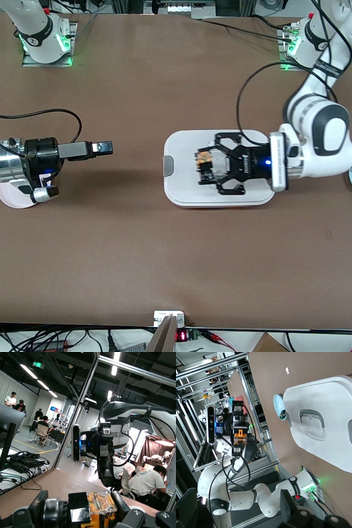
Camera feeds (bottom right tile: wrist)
Approach-axis distance from fingertips to the switch located at [238, 435], please.
A: 33.7 centimeters
B: 22.7 centimeters
B
lateral offset of the switch located at [238, 435] from the gripper fingers?
left: 1.7 centimeters
How should the TCP move vertically in its camera image, up or down, to point straight at the switch located at [238, 435]?
A: down
B: up
B
